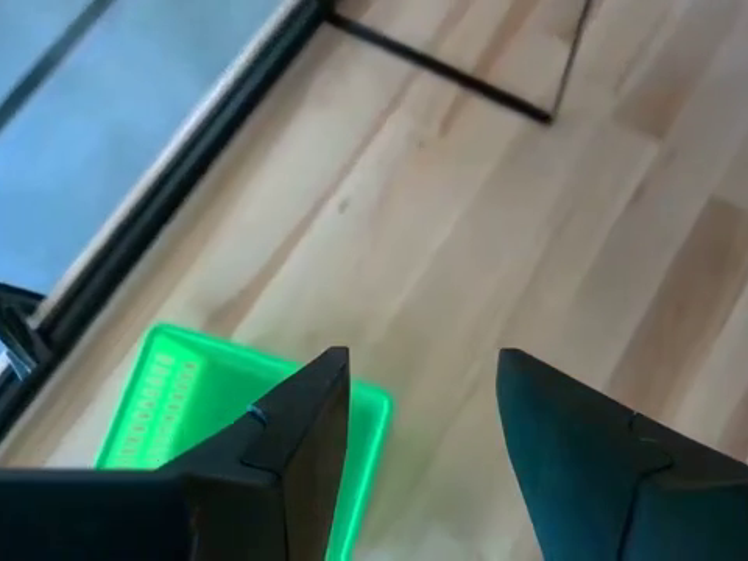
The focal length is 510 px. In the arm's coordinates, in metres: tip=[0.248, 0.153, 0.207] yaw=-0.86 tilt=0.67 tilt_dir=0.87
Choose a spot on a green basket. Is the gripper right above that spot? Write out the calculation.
Green basket: at (201, 376)
Where the gripper would land: (448, 420)
Offset right in the image ≈ -0.165 m
Offset up in the image ≈ 0.030 m
Image right, in the arm's axes = (cos(yaw), sin(yaw)) = (cos(-0.86), sin(-0.86)) = (0.652, -0.758)
Image up, in the arm's axes = (-sin(yaw), cos(yaw)) = (0.758, 0.652)
Move = offset right × image right + offset up × image up = -0.165 × (0.652, -0.758) + 0.030 × (0.758, 0.652) = (-0.085, 0.145) m
Goal = tip + move = (0.248, 0.153) + (-0.085, 0.145) = (0.163, 0.298) m
Length of the move = √((-0.085)² + 0.145²) = 0.168 m
Lined up (within 0.02 m)? 0.168 ≥ 0.02, so no
